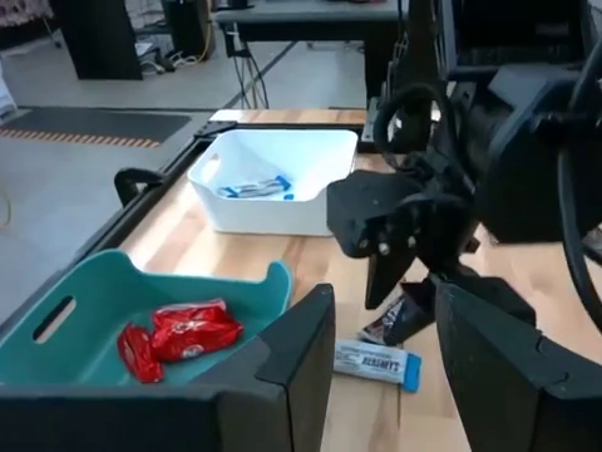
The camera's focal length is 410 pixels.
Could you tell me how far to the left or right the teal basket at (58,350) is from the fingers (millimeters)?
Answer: 255 millimeters left, approximately.
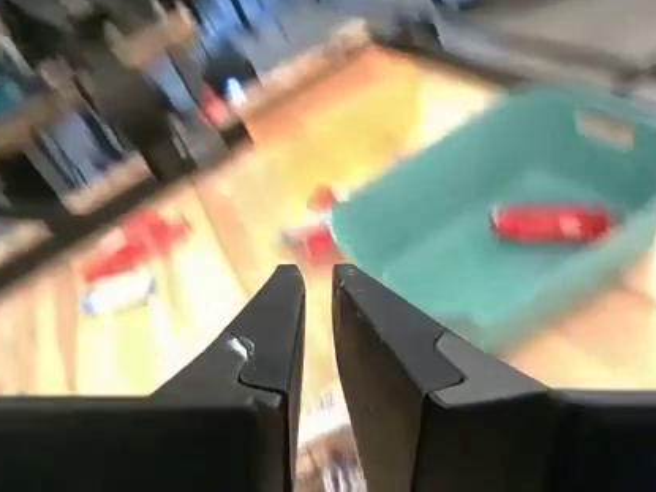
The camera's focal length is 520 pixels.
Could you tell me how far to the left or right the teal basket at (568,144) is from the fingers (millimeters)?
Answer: 185 millimeters right, approximately.
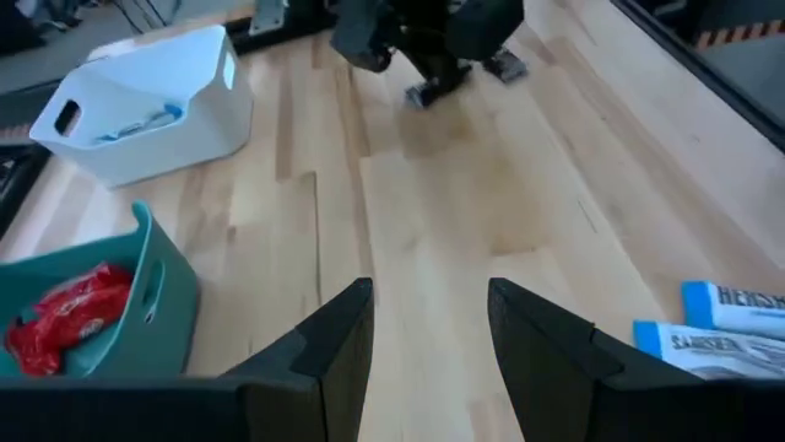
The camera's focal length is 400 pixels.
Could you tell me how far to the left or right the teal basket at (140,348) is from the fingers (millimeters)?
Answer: 168 millimeters left, approximately.
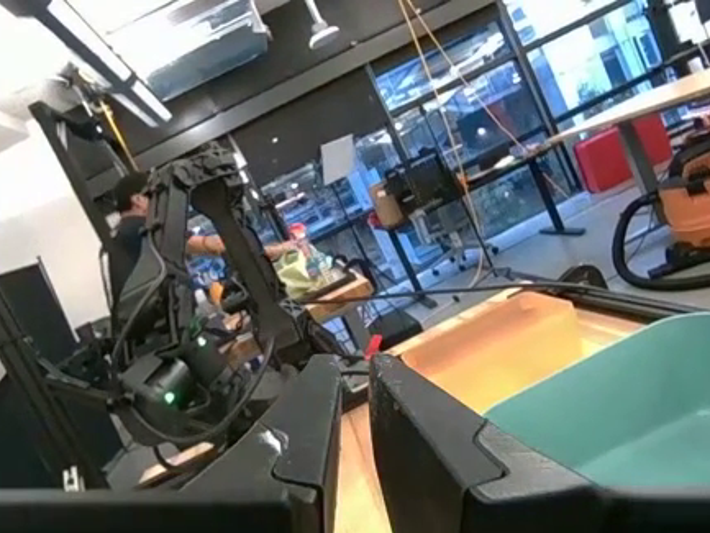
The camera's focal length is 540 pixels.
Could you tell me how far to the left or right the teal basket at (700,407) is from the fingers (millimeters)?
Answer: 283 millimeters right, approximately.
